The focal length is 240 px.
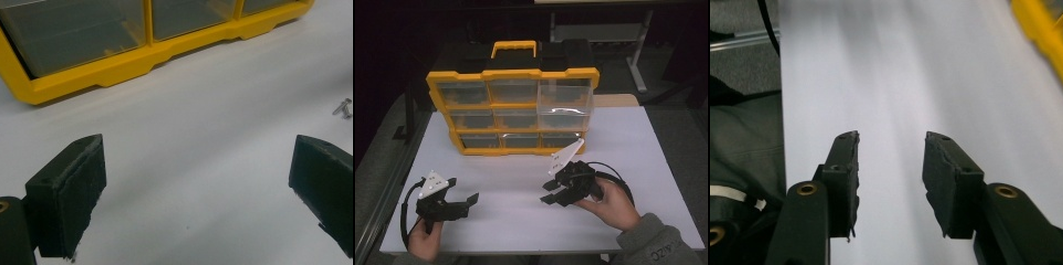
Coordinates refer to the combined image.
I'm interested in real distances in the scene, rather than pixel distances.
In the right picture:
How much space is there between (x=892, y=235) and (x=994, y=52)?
22.8 cm

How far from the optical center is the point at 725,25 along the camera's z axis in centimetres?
115.9

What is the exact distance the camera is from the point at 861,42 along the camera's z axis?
291 millimetres

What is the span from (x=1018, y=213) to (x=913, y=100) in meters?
0.204

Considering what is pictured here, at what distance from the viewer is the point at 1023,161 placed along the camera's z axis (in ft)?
0.761

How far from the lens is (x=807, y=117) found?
0.818ft

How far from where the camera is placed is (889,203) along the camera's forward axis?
216mm

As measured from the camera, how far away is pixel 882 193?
8.64 inches

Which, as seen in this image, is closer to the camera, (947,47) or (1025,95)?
(1025,95)

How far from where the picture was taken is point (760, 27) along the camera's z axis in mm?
1146

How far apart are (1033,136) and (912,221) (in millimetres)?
144

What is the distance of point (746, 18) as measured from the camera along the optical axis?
1.175 meters

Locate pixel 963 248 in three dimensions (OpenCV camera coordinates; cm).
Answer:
(6.3, 9.6, 20.3)

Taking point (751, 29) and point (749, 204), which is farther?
point (751, 29)

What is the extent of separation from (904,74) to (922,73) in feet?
0.065

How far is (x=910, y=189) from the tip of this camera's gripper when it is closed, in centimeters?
11.9

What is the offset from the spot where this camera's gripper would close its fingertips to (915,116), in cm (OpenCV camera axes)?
(3.0, -2.5, 13.8)

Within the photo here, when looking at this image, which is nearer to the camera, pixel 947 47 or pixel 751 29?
pixel 947 47

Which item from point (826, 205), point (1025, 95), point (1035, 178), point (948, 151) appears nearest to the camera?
point (826, 205)

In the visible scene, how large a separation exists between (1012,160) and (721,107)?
1.322ft

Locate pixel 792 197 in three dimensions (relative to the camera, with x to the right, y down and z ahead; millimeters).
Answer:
(-27, 18, 65)

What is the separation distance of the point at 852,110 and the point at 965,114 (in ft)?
0.381

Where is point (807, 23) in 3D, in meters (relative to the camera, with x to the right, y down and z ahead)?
(-0.102, -0.141, 0.302)

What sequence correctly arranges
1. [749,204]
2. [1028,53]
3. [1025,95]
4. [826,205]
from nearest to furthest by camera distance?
[826,205], [1025,95], [1028,53], [749,204]

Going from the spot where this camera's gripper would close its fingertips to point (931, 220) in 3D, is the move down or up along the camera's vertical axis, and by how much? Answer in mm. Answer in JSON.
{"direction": "down", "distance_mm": 68}

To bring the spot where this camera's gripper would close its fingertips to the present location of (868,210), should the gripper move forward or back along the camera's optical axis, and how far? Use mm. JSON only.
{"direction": "forward", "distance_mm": 101}

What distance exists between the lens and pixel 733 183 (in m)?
0.305
